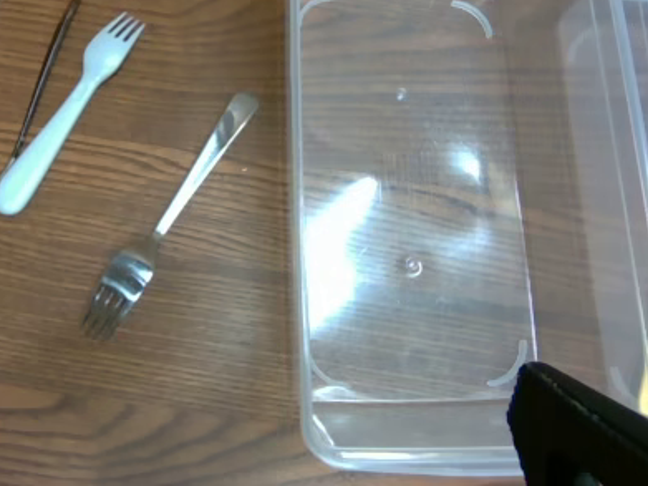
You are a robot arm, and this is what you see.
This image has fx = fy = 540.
> What is the fingertip distance to the metal fork at 130,269 (centimeters)?
25.3 cm
> Could you estimate how far the white plastic fork at 108,48 is from the fingertips of the gripper (centimeters)?
31.3 cm
> How far ahead of your fingertips is the white utensil handle at 24,176, counting only the way the gripper faces (centimeters)?
23.8 cm
> how far is the white utensil handle at 24,176 off the gripper centerline, left or right (centimeters)?
left 14.4 cm
> From this vantage point, how far off is the container at 479,267 (centimeters)?
35.8 cm
> How far apart sideways are the gripper tips and the container at 479,267, and in what direction (centimeters)?
right 15.2 cm
